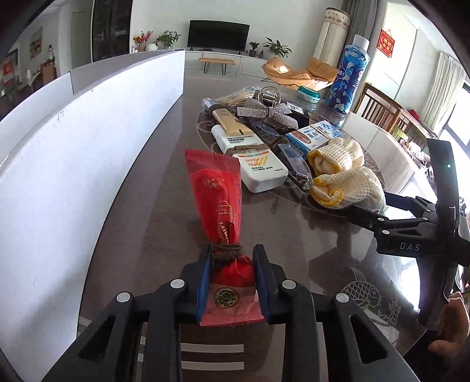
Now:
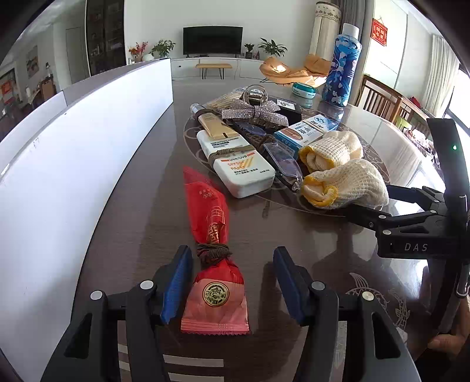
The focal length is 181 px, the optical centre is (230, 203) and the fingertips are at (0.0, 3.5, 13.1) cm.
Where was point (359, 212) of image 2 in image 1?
[359, 214]
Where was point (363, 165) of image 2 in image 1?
[365, 172]
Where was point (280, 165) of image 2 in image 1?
[294, 166]
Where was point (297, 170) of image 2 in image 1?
[308, 171]
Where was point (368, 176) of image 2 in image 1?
[370, 183]
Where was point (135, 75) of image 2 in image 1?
[152, 64]
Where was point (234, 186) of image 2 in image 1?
[252, 181]
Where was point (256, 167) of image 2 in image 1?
[271, 165]
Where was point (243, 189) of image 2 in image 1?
[259, 185]
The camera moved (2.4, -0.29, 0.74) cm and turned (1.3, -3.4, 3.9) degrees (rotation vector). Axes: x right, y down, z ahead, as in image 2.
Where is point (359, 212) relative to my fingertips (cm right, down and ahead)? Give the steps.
In image 1: (359, 214)
Lens distortion: too large to triangulate
Estimated depth: about 13.6 cm
Right of the camera: about 11.9 cm
Down from the camera: about 0.9 cm
From the fingertips = (right, down, depth) - fingertips = (11.9, 0.9, 13.6) - (0.0, 3.5, 13.1) = (11.9, -2.6, 0.5) cm
Would closing now pinch that exact spot? no
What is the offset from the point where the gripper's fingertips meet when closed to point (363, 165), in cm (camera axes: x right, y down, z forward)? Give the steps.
In image 1: (365, 172)
Lens distortion: too large to triangulate
Estimated depth: about 14.5 cm
Right of the camera: about 13.6 cm
Down from the camera: about -3.9 cm
From the fingertips = (right, down, depth) - fingertips = (13.6, -3.9, 14.5) - (0.0, 3.5, 13.1) = (13.6, -7.4, 1.4) cm
Would closing now pinch that exact spot? no
